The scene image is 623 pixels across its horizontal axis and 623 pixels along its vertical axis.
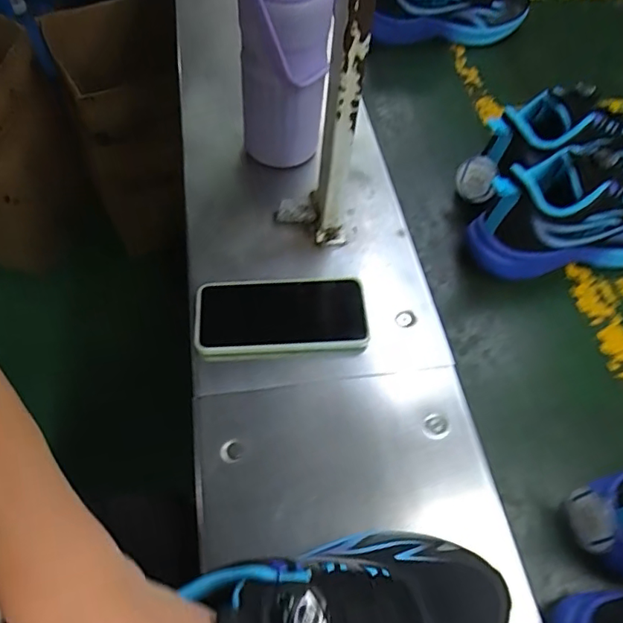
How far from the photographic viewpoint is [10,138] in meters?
1.033

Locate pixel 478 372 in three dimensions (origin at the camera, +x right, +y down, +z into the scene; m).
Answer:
(0.161, 0.059, 0.515)

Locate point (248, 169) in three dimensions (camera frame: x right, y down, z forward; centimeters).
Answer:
(-7.7, -17.1, 63.2)

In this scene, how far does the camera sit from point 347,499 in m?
0.418

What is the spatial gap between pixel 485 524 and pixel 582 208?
1.005ft

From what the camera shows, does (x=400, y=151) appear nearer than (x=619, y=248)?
No

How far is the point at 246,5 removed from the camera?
48.8 centimetres

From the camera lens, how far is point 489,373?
51.6cm

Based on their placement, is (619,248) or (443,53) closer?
(619,248)

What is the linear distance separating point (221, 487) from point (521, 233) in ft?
1.232

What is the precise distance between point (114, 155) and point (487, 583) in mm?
1093

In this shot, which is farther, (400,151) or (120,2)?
(120,2)

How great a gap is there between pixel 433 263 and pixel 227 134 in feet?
0.965

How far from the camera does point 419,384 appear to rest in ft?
1.588

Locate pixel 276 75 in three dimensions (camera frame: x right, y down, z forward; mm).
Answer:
(-35, -232, 519)

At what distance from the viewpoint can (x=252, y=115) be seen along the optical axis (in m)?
0.585

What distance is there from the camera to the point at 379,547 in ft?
1.188

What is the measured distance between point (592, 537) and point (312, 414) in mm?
231

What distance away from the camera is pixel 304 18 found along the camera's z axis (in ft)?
1.565

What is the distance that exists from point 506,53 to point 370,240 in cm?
48.4

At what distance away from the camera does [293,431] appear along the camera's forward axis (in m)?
0.451

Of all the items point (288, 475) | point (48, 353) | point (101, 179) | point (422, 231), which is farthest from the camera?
point (48, 353)

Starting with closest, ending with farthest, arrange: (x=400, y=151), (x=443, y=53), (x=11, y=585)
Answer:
(x=11, y=585) → (x=400, y=151) → (x=443, y=53)
